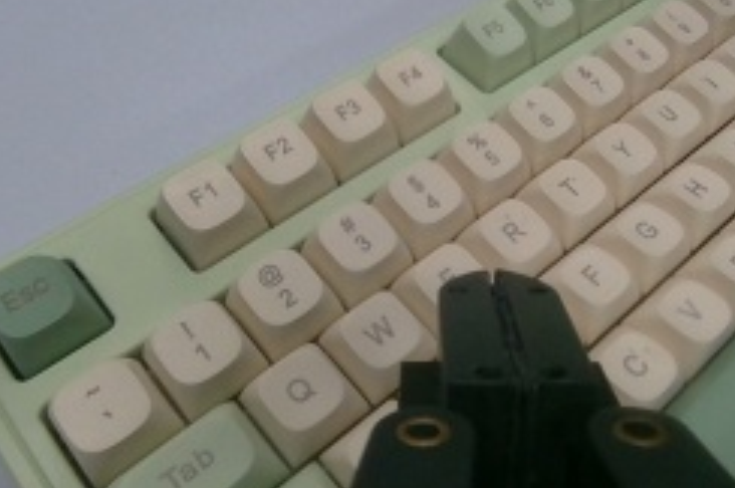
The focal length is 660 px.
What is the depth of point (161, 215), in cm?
13.9
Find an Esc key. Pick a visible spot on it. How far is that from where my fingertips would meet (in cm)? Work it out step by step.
Where the fingertips would meet: at (477, 333), depth ≈ 11.4 cm
Esc key: at (43, 308), depth ≈ 12.0 cm
Ahead = object depth - fingertip depth = 12.0 - 11.4 = 0.6 cm
Right of the fingertips ≈ -7.9 cm
Down from the fingertips ≈ -0.4 cm
Distance = √(ahead² + right² + down²) = √(0.6² + (-7.9)² + (-0.4)²) = 7.9 cm
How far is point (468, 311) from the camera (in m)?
0.09
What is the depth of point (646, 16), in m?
0.18
